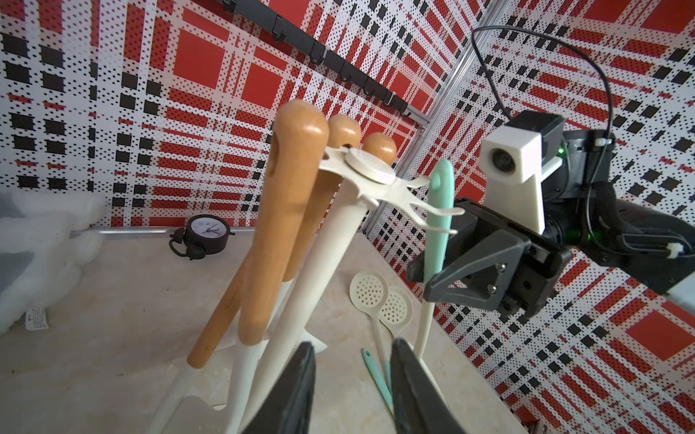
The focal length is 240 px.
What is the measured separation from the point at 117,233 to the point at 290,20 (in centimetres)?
51.3

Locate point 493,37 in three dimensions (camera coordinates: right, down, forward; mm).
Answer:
(429, -499, 735)

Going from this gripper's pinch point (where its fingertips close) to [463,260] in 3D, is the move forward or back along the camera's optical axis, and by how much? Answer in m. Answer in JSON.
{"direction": "forward", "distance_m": 0.094}

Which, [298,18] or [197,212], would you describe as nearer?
[298,18]

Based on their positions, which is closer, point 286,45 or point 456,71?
point 286,45

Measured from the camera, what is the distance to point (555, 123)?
0.167 meters

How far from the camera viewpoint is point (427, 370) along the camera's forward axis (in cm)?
57.8

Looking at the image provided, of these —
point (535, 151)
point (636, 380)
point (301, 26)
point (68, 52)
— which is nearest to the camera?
point (535, 151)

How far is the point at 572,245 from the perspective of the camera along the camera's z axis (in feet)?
0.812

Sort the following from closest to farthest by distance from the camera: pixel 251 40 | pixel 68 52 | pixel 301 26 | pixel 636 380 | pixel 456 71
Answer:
1. pixel 68 52
2. pixel 251 40
3. pixel 301 26
4. pixel 636 380
5. pixel 456 71

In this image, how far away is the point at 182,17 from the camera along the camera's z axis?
38.1cm

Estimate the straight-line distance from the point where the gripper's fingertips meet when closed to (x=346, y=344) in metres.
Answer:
0.486

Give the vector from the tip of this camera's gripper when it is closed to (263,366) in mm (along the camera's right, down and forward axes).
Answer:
(-59, 45, 69)

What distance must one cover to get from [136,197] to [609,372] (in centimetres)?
109.9

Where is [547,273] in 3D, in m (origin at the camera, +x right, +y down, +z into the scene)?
(0.155, 0.044, 0.193)

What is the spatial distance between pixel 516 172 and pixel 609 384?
718 millimetres

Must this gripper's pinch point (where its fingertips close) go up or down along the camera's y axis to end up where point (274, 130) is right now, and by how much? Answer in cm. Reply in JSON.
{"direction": "up", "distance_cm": 7.8}

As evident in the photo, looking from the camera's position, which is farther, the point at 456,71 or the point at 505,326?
the point at 456,71

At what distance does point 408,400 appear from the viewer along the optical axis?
7.0 cm

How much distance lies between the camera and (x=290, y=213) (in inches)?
3.98

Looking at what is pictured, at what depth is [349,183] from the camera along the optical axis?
121 millimetres

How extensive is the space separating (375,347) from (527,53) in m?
0.834

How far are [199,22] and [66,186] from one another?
36.3 cm

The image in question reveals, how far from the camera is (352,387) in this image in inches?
18.22

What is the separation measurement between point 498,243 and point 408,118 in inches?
27.55

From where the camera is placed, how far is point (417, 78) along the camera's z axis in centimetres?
72.2

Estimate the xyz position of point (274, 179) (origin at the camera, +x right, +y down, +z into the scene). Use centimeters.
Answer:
(-2.9, -1.2, 9.2)
